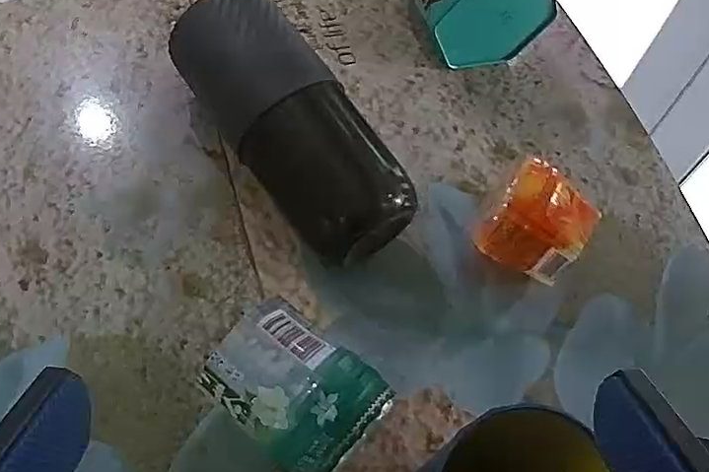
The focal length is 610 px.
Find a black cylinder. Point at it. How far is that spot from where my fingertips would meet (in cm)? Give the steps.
Where the fingertips would meet: pixel (350, 358), depth ~ 13.1 cm
Black cylinder: pixel (295, 127), depth ~ 31.8 cm
Ahead = object depth - fingertip depth = 31.8 - 13.1 = 18.7 cm
Right of the fingertips ~ -2.9 cm
Down from the fingertips ~ -7.4 cm
Straight-line distance = sqrt(ahead**2 + right**2 + down**2) = sqrt(18.7**2 + (-2.9)**2 + (-7.4)**2) = 20.3 cm
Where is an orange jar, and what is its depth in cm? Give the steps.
Pixel: (536, 221)
Edges: (509, 270), (570, 179)
Apparent size = sqrt((570 - 509)**2 + (270 - 179)**2) = 110 px
Real size ~ 6.3 cm
Depth = focal length * real size / apparent size = 610 * 6.3 / 110 = 34.9 cm
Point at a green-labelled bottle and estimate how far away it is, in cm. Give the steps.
Pixel: (300, 393)
Edges: (229, 332), (354, 445)
Apparent size = sqrt((354 - 229)**2 + (445 - 332)**2) = 169 px
Real size ~ 7.4 cm
Depth = focal length * real size / apparent size = 610 * 7.4 / 169 = 26.7 cm
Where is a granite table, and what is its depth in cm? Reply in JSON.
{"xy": [19, 176], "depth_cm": 35.4}
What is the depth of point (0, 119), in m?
0.38
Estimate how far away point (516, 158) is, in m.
0.42
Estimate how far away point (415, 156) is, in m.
0.41
